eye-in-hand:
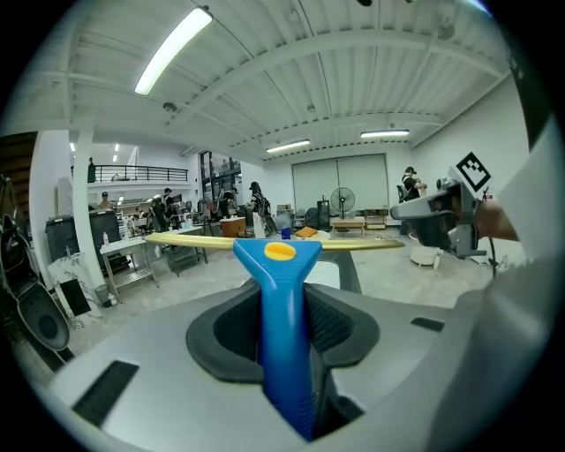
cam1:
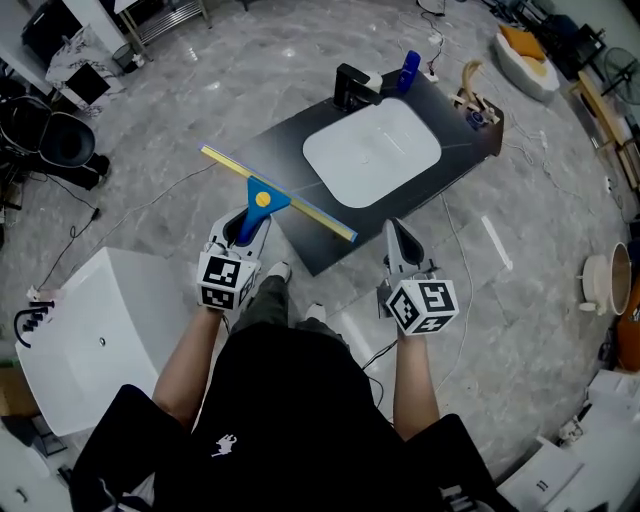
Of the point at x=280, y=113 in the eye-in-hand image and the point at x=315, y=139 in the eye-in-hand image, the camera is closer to the point at x=280, y=113 in the eye-in-hand image.
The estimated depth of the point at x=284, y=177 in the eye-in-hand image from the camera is 5.19 meters.
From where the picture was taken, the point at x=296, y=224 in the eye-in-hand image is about 5.04 meters away.
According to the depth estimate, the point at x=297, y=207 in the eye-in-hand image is 5.30 meters from the camera.
